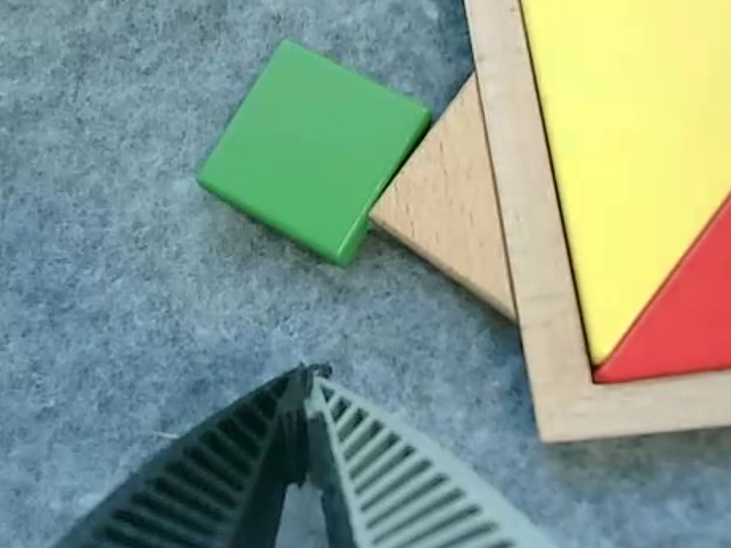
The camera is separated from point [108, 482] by 152 millimetres.
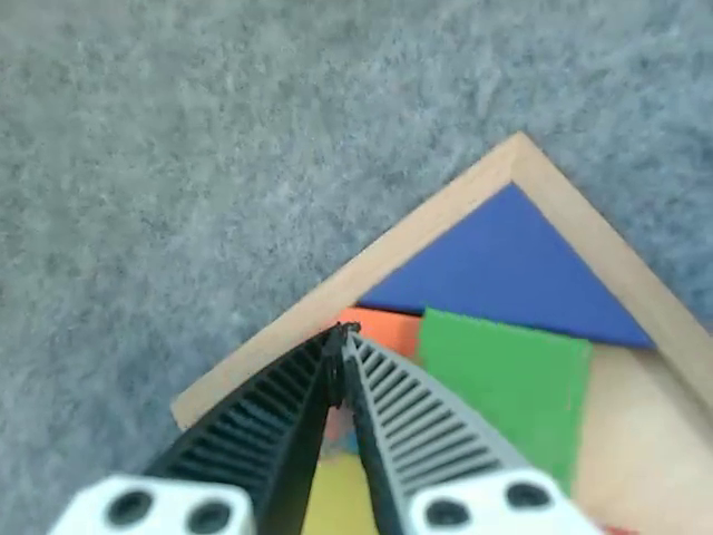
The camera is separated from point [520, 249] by 119 millimetres.
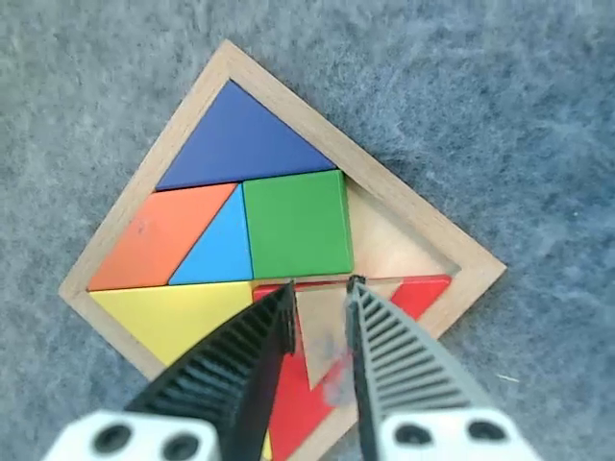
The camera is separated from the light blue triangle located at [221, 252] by 157 millimetres.
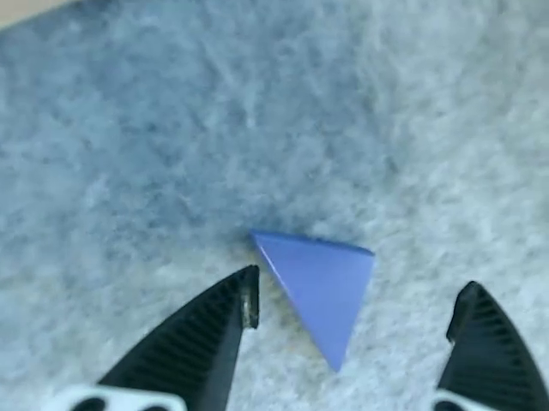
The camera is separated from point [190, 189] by 123 millimetres.
